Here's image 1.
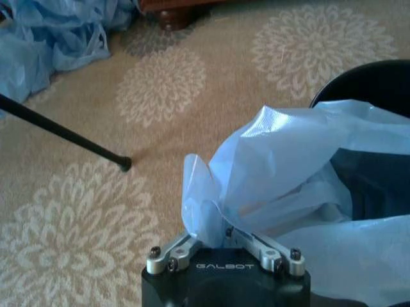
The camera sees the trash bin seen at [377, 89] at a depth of 0.264 m.
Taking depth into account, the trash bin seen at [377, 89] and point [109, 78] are 0.831 m apart.
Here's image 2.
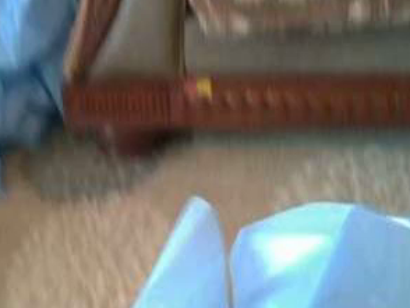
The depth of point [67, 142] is 1.130 m.
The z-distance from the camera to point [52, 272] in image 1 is 0.456 m.
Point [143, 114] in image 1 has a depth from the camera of 0.676 m.
